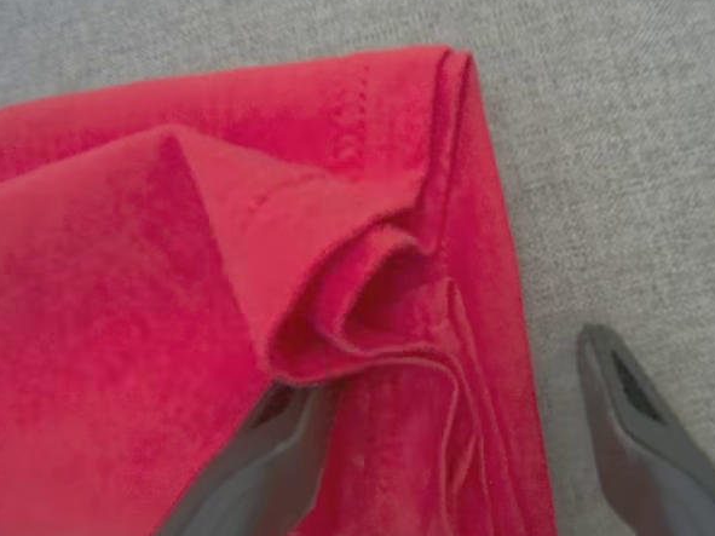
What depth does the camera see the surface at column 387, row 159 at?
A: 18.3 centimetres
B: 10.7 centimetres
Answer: B
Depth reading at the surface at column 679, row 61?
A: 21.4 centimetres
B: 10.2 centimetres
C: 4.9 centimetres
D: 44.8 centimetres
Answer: B
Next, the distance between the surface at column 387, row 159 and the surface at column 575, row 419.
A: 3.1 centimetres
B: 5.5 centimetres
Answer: B
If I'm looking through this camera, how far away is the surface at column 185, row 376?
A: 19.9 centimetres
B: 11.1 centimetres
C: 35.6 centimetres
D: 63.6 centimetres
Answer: B
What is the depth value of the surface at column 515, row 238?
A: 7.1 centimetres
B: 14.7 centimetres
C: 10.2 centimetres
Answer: C
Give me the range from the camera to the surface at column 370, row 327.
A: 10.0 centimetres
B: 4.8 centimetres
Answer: A
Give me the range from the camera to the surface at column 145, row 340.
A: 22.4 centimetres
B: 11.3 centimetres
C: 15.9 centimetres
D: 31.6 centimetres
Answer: B
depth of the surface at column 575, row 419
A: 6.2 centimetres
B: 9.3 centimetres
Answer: B
